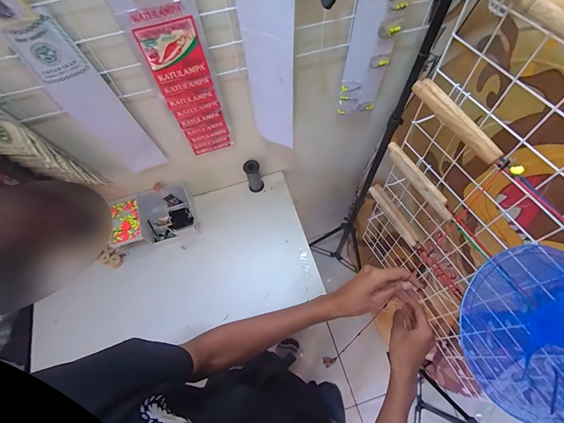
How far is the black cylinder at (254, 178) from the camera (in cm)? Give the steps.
Opposite edges: (249, 160), (259, 192)
True span ≈ 10.7 cm
Span in pixels = √((259 − 249)² + (192 − 160)²) = 34 px
Focal length ≈ 290 px
Depth = focal length × true span ÷ span in pixels = 290 × 10.7 ÷ 34 = 91.3 cm
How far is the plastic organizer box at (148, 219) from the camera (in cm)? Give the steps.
Opposite edges: (112, 221), (194, 208)
True span ≈ 25.2 cm
Span in pixels = √((194 − 112)² + (221 − 208)²) = 83 px
Depth = focal length × true span ÷ span in pixels = 290 × 25.2 ÷ 83 = 88.0 cm
